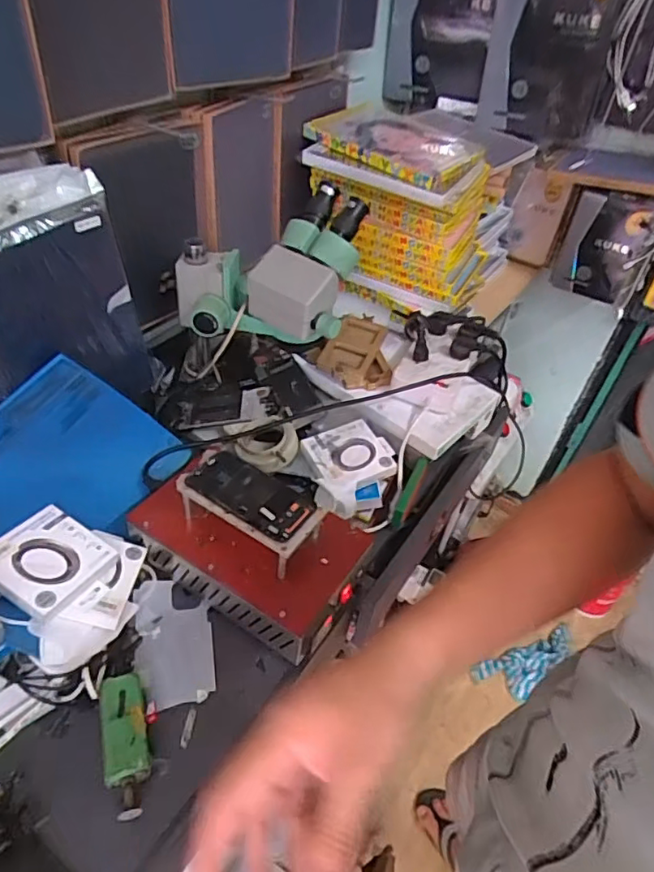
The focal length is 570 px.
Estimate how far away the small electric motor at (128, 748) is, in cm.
56.6
